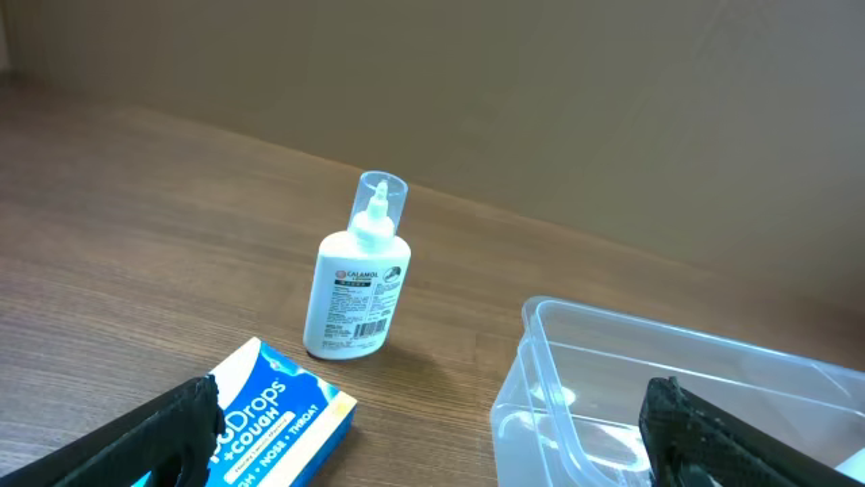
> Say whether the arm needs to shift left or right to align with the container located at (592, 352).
Right.
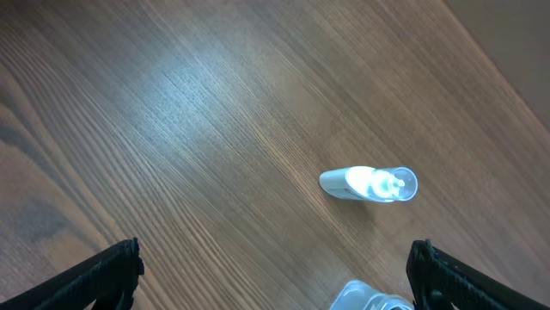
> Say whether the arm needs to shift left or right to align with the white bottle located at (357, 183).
Right.
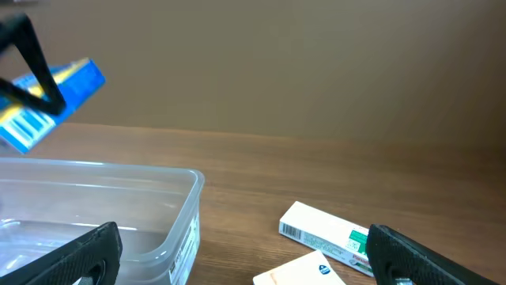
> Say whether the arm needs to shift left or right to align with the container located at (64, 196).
Left.
